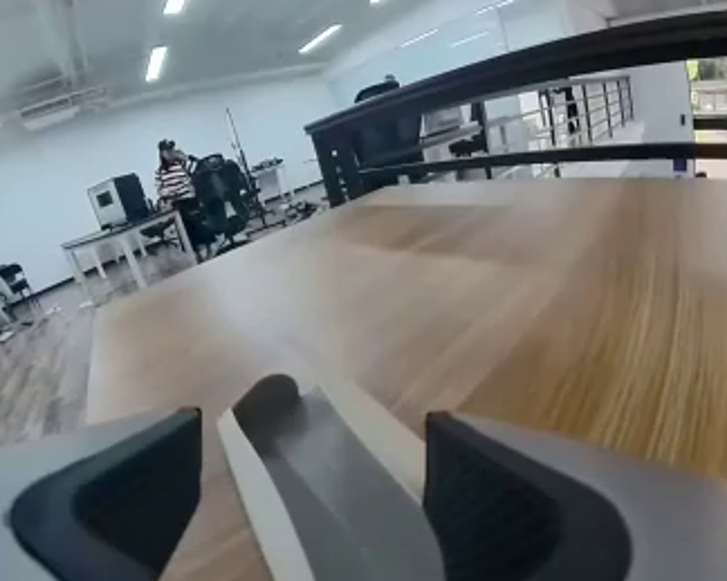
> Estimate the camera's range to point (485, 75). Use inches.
27.9 inches
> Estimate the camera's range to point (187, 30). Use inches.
159.2 inches
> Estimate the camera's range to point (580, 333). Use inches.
9.5 inches
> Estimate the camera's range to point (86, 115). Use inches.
159.0 inches
